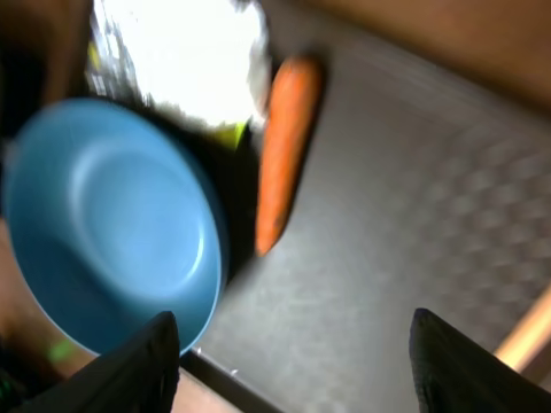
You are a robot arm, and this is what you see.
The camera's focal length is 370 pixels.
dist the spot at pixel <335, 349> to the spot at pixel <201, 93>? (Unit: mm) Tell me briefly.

~211 mm

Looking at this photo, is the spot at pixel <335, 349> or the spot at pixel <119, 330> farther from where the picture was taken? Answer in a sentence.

The spot at pixel <119, 330> is deeper.

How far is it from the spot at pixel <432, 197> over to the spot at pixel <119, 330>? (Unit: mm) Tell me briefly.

About 279 mm.

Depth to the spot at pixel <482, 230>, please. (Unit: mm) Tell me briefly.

Maybe 228 mm.

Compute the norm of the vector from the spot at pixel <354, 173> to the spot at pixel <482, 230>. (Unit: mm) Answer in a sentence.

The distance is about 87 mm.

